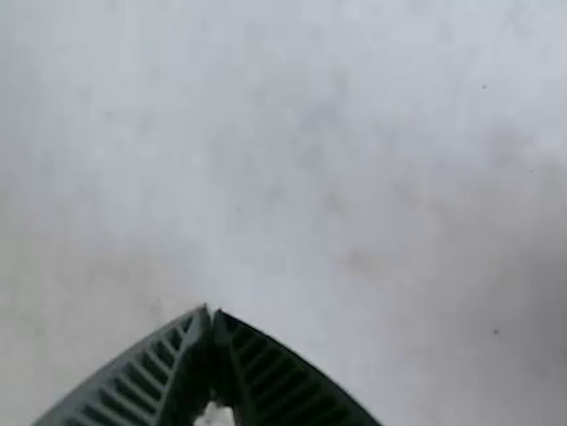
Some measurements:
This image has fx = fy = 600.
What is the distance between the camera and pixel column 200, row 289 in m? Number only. 0.163
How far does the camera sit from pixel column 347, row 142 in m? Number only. 0.166
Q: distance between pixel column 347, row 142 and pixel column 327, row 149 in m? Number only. 0.006
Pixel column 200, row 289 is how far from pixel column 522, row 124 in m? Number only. 0.096
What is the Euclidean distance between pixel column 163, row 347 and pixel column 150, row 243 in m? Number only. 0.060
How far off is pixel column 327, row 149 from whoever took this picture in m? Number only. 0.166
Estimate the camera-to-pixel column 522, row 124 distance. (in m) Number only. 0.161
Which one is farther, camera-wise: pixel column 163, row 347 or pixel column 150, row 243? pixel column 150, row 243
